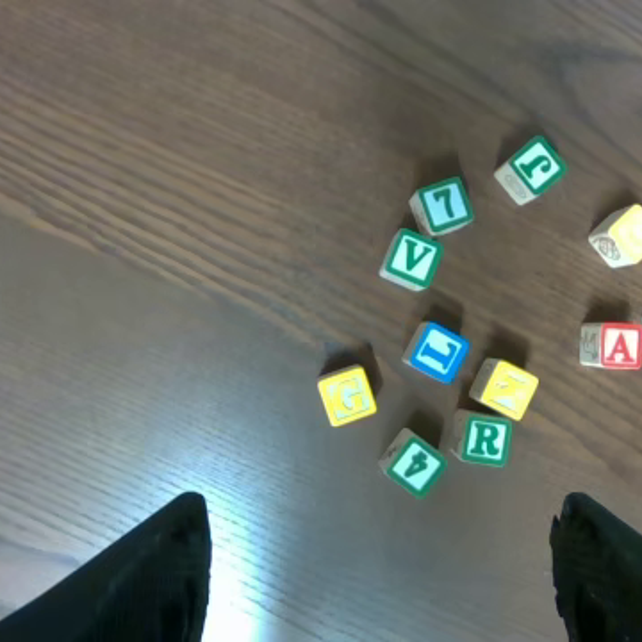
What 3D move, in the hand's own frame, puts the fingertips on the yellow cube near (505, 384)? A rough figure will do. right: 3 in, down: 5 in, forward: 10 in
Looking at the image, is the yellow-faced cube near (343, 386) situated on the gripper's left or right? left
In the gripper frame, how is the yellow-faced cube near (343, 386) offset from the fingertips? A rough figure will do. left: 1 in, down: 5 in, forward: 9 in
